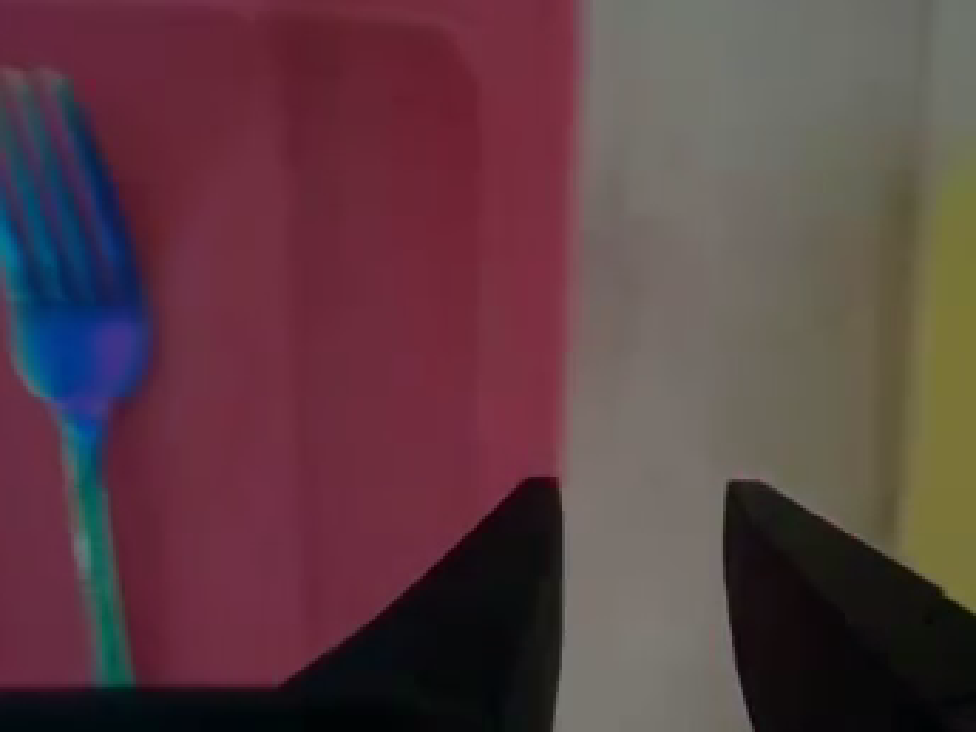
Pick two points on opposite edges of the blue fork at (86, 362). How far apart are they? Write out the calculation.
Real size ≈ 2.5 cm
Edges: (25, 379), (148, 345)
Size in pixels = √((148 - 25)² + (379 - 345)²) = 128 px
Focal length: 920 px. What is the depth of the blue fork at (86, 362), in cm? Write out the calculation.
Distance = focal length · real size / size in pixels = 920 · 2.5 / 128 = 18.0 cm
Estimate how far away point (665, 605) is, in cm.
22.0
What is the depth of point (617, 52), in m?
0.196
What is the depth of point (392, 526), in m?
0.206
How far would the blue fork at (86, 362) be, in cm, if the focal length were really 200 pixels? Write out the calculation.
Distance = focal length · real size / size in pixels = 200 · 2.5 / 128 = 3.9 cm
